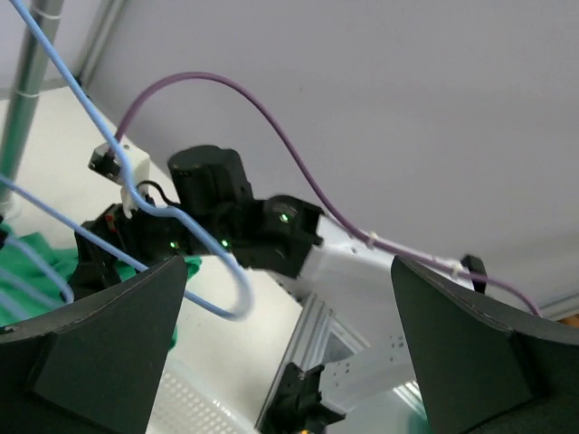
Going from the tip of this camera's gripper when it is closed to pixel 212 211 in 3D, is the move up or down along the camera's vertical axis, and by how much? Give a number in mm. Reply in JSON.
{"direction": "up", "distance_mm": 29}

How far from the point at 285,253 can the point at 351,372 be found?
0.860 ft

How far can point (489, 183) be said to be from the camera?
0.63m

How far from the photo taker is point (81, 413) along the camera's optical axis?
78 millimetres

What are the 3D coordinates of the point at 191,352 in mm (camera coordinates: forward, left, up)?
(599, 170, -219)

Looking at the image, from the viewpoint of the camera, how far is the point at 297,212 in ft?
1.23

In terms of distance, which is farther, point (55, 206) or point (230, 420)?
point (55, 206)

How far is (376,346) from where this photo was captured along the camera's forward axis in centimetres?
51.0

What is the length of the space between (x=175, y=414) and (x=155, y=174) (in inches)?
18.88

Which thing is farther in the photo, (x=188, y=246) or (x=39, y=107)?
(x=39, y=107)

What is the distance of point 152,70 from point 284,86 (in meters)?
0.30

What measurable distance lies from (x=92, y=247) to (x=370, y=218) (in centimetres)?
53.5

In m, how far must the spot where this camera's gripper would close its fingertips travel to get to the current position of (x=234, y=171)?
0.21

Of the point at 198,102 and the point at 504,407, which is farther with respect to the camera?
the point at 198,102

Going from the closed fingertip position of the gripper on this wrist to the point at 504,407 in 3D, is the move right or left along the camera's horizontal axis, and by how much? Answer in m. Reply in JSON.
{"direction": "right", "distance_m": 0.045}

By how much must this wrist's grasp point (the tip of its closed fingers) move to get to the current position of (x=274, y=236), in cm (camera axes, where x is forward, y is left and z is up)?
(21.3, 1.6, 0.3)

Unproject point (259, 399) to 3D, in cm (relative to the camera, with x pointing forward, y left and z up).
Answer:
(63.8, 5.8, -31.9)

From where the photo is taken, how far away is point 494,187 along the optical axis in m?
0.63

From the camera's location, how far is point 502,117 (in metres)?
0.57

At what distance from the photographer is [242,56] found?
2.201ft

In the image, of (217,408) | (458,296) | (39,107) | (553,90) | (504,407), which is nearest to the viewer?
(504,407)

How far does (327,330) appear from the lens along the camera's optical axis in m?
0.85

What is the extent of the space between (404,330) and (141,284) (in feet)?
0.31

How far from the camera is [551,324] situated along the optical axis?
3.12 inches

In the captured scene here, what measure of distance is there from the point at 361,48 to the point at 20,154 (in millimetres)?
522

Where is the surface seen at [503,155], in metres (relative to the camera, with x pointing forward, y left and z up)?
(0.600, -0.362, 0.115)

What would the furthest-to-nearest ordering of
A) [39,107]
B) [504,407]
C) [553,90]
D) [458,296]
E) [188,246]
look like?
[39,107]
[553,90]
[188,246]
[458,296]
[504,407]
